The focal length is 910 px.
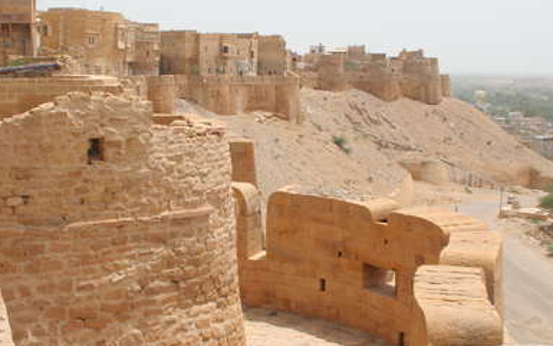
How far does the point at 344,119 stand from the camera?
2266 inches

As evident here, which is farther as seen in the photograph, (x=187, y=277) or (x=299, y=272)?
(x=299, y=272)

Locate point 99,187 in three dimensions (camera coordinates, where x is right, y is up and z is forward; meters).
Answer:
(-1.62, -0.13, 8.27)

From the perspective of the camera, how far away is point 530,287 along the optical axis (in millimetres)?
28981

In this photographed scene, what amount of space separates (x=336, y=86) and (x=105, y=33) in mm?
23763

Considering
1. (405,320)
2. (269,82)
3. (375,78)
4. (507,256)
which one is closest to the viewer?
(405,320)

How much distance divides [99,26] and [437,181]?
2262 centimetres

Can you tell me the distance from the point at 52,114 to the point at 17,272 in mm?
1428

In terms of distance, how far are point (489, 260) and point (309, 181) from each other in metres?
32.3

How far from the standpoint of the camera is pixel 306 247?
12639 mm

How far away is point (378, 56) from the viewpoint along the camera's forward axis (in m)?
65.1

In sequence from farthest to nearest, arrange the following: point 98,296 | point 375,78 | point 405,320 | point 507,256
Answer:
point 375,78 → point 507,256 → point 405,320 → point 98,296

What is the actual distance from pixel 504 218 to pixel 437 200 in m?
5.24

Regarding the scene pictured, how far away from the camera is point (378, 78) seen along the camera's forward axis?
63.4m

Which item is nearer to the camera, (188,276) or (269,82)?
(188,276)

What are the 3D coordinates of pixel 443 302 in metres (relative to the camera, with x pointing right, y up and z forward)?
(1.21, -0.94, 6.72)

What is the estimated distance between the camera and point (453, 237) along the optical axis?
939cm

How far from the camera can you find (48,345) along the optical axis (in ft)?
26.3

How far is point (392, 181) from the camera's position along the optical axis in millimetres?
47744

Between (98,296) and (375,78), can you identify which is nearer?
(98,296)

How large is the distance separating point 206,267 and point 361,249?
3.26m

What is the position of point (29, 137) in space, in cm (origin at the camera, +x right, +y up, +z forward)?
(-218, 32, 794)

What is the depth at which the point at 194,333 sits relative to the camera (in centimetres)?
901
